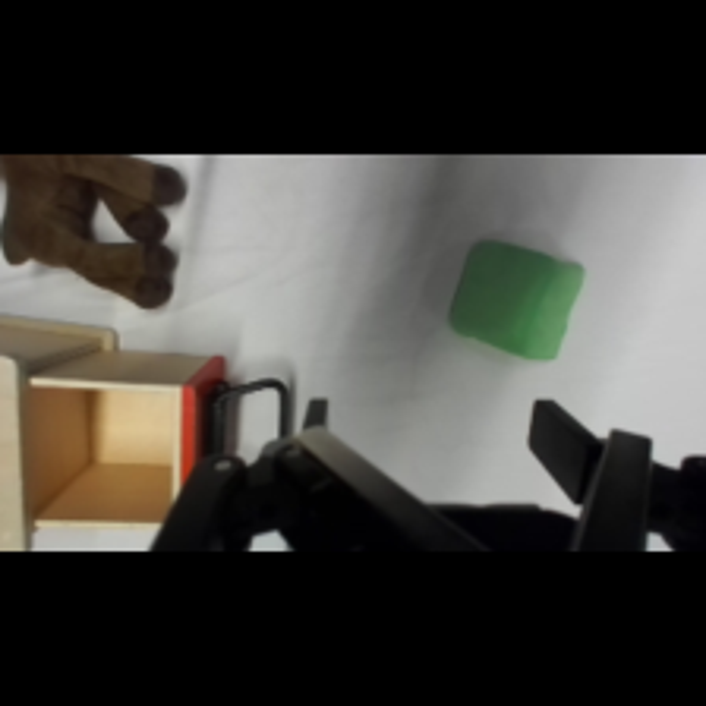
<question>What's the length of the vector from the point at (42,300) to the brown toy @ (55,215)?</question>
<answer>93mm.</answer>
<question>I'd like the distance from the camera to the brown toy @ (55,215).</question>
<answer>283mm.</answer>
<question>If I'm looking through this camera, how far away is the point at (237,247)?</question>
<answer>326mm.</answer>
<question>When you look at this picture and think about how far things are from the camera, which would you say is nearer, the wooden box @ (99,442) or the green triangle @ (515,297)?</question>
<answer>The green triangle.</answer>
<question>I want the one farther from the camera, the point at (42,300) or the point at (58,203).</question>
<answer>The point at (42,300).</answer>
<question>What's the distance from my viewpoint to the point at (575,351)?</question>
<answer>342mm.</answer>
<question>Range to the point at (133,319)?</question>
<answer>339mm.</answer>
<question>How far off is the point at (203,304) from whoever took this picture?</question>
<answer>336mm.</answer>
